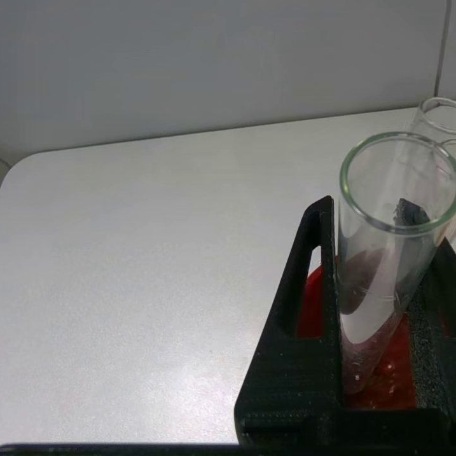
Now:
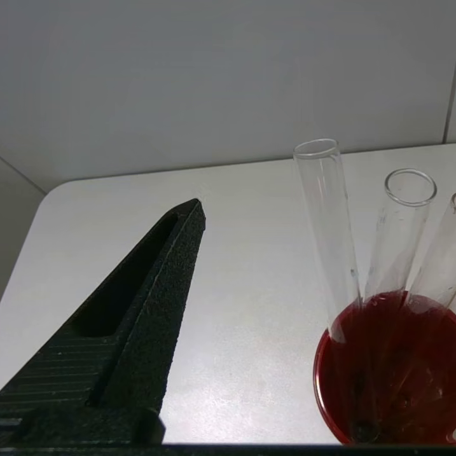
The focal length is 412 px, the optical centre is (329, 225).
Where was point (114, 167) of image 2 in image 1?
[84, 137]
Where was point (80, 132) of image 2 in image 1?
[42, 98]
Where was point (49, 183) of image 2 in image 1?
[14, 155]
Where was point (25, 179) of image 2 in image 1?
out of view
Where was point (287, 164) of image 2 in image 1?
[268, 130]
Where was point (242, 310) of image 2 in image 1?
[222, 284]
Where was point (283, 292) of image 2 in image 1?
[266, 264]
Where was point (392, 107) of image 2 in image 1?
[378, 65]
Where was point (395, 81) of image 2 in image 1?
[380, 34]
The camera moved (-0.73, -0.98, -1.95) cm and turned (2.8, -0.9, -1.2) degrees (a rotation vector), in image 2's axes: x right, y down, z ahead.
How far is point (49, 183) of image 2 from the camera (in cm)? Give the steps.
Match in image 1: (14, 155)
Lens distortion: small
Corrected for the turn = (14, 155) rotated by (-2.8, 0.9, 1.2) degrees = (28, 170)
Parallax in x = 28 - 49 = -21 px
Pixels from centre = 28 - 329 = -301 px
Depth = (focal length · move right - pixels from centre · move ahead) / parallax = (412 · (-0.73) - (-301) · (-1.95)) / (-21) = (-300.76 - 586.95) / (-21) = -887.71 / (-21) = 42.3 cm
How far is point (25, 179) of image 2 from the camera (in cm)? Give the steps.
Match in image 1: out of view, so can't triangulate
Estimated depth ≈ 41.9 cm
